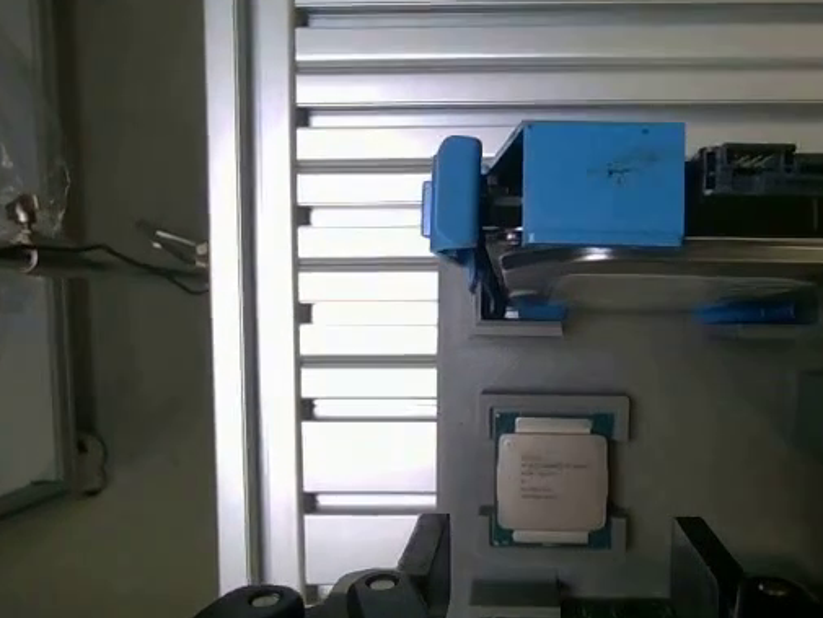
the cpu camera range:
244 millimeters
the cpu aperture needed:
43 millimeters
